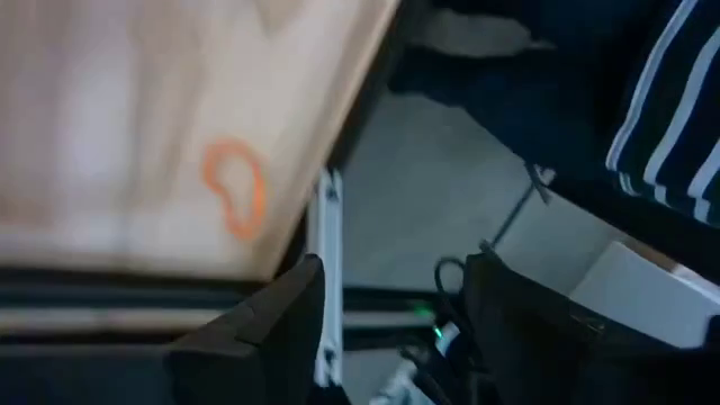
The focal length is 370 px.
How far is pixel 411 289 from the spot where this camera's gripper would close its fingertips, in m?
0.361

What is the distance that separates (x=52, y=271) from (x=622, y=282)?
221.1 centimetres

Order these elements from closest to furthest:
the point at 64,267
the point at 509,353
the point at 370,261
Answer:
1. the point at 509,353
2. the point at 64,267
3. the point at 370,261

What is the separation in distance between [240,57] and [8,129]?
124mm

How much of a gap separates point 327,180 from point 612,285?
2066mm

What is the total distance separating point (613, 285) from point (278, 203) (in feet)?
6.858

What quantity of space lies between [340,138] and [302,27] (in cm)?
8.3

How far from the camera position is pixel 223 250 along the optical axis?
11.09 inches

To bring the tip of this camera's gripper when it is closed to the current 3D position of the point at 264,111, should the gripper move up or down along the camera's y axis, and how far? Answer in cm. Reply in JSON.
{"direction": "up", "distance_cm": 8.2}

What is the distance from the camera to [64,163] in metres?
0.205

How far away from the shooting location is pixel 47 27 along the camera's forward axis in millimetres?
173

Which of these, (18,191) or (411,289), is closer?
(18,191)

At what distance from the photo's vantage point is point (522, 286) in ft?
0.270

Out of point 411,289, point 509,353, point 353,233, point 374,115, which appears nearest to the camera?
point 509,353

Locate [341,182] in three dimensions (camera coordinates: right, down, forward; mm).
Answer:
(-17, -19, 295)

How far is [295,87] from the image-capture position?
0.797 ft

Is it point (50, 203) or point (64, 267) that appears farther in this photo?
point (64, 267)

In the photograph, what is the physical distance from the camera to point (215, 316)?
291mm

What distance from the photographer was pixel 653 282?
174.0cm

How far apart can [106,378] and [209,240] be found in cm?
25.3

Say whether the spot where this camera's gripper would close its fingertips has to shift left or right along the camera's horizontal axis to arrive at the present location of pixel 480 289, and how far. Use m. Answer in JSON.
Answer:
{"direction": "right", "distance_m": 0.020}

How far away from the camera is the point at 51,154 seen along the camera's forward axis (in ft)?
0.655

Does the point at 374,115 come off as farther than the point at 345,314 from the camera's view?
No

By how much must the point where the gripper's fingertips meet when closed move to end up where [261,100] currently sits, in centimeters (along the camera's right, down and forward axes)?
(-7.6, -8.8, 12.8)

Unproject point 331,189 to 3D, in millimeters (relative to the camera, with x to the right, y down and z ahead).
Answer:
(-25, -13, 288)

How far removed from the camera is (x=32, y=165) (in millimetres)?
198

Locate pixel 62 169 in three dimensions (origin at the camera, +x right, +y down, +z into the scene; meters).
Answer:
(-0.172, -0.021, 0.206)
